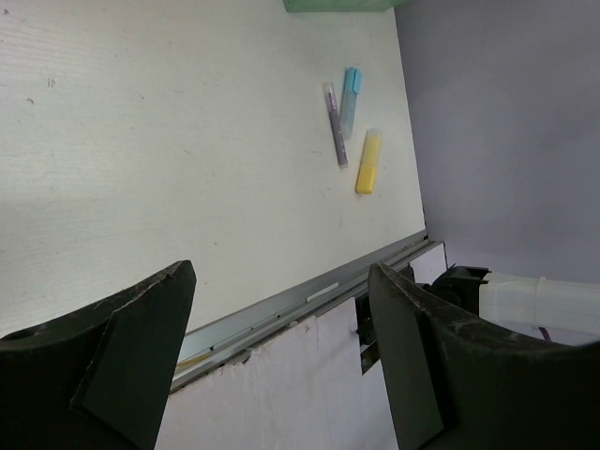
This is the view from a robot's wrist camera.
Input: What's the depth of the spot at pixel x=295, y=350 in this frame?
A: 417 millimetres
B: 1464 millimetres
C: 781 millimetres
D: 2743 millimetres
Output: A
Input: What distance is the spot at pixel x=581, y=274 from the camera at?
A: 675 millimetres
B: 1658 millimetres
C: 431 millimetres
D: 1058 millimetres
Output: A
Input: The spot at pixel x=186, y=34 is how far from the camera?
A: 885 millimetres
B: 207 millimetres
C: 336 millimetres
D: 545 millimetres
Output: C
